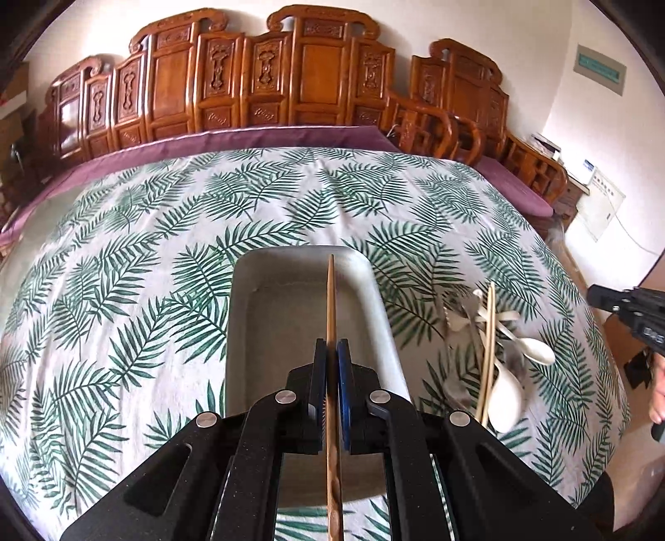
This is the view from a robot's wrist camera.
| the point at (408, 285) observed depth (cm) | 29.2 |
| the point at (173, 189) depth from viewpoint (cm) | 37.0 |
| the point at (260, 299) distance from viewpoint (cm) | 24.2 |
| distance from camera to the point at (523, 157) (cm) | 101.0 |
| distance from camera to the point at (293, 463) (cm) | 15.7 |
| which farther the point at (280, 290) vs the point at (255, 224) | point at (255, 224) |
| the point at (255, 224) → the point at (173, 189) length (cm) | 20.2 |
